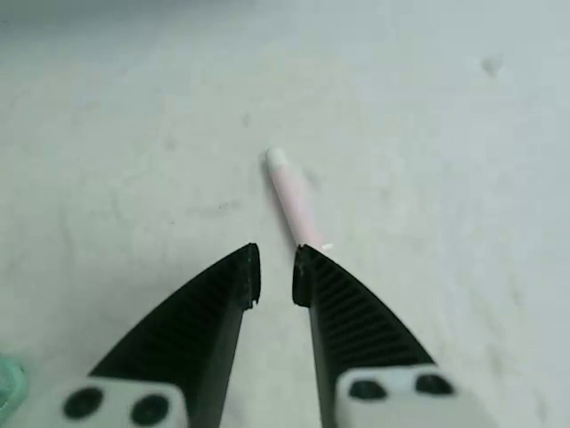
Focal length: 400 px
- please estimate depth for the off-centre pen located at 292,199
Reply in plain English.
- The distance from the camera to the off-centre pen located at 292,199 is 28.5 centimetres.
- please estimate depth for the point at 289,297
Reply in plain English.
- The distance from the camera to the point at 289,297 is 25.5 centimetres.
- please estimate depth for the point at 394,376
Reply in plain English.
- The distance from the camera to the point at 394,376 is 8.4 centimetres.
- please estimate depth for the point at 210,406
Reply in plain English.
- The distance from the camera to the point at 210,406 is 9.0 centimetres.
